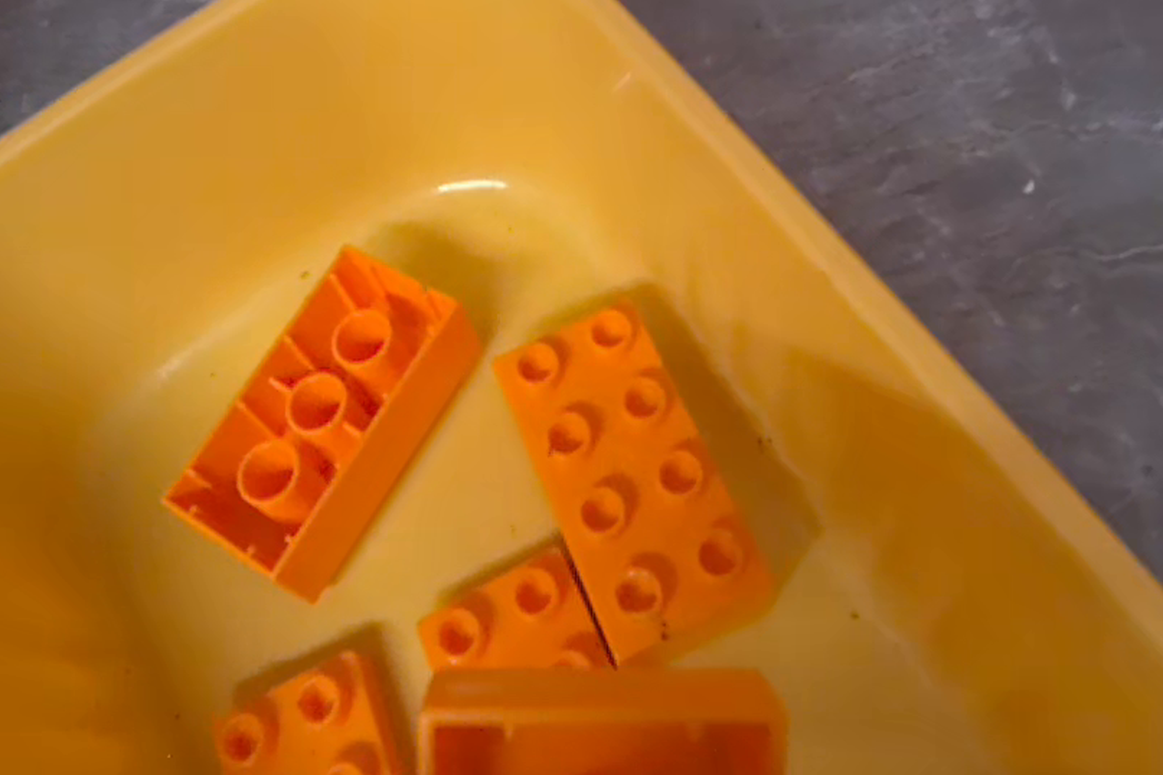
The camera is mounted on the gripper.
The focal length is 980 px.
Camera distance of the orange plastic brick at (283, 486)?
About 20.1cm from the camera.
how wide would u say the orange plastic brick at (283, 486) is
Approximately 3.7cm.
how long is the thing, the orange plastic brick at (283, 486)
That's around 6.5cm.
